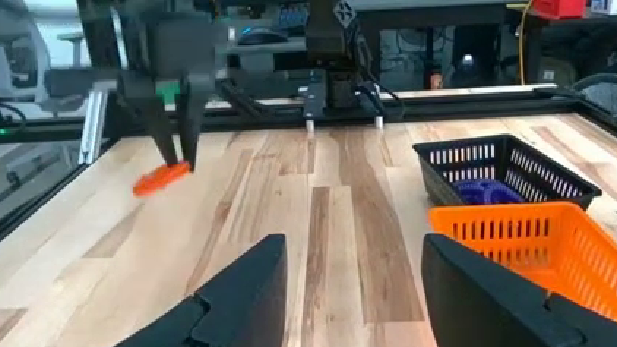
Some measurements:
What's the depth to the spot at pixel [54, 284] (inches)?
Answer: 16.2 in.
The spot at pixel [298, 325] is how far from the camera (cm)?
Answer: 34.4 cm.
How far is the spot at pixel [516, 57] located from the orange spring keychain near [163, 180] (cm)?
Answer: 268.1 cm.
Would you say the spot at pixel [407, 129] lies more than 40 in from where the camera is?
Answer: No.
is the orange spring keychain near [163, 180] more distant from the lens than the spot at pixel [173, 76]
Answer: Yes.
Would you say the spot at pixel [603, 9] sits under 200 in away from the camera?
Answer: Yes.
